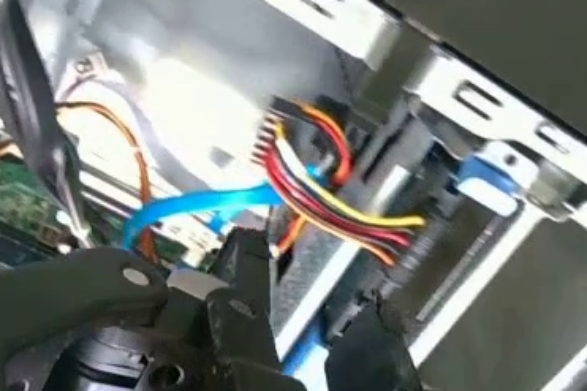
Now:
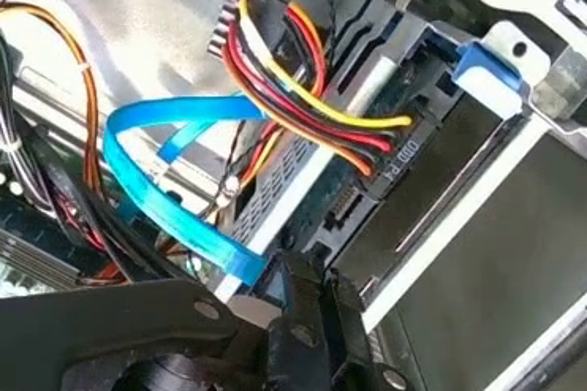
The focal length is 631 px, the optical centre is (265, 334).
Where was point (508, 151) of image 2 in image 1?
[510, 234]
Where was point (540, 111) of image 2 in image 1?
[534, 203]
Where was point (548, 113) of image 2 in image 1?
[542, 202]
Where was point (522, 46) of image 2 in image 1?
[513, 158]
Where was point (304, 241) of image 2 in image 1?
[339, 315]
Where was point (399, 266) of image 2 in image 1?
[420, 331]
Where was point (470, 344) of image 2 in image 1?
[492, 382]
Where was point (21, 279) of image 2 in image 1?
hidden
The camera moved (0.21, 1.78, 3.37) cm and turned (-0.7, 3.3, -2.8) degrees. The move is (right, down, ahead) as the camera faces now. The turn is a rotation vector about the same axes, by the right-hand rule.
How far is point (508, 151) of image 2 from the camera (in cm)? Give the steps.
Same point in image 1: (510, 234)
Lens distortion: small
With the camera's turn undone = (510, 234) rotated by (0.7, -3.3, 2.8) degrees = (474, 239)
Parallax in y = 239 - 151 = 88 px
Pixels from centre = 239 - 334 = -95 px
Depth = (focal length * move down - pixels from centre * move ahead) / parallax = (631 * 1.78 - (-95) * 3.37) / 88 = (1123.18 - (-320.15)) / 88 = 1443.33 / 88 = 16.4 cm
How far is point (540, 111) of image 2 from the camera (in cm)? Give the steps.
Same point in image 1: (534, 203)
Lens distortion: small
With the camera's turn undone = (534, 203) rotated by (0.7, -3.3, 2.8) degrees = (499, 210)
Parallax in y = 210 - 111 = 99 px
Pixels from centre = 210 - 334 = -124 px
Depth = (focal length * move down - pixels from centre * move ahead) / parallax = (631 * 1.78 - (-124) * 3.37) / 99 = (1123.18 - (-417.88)) / 99 = 1541.06 / 99 = 15.6 cm
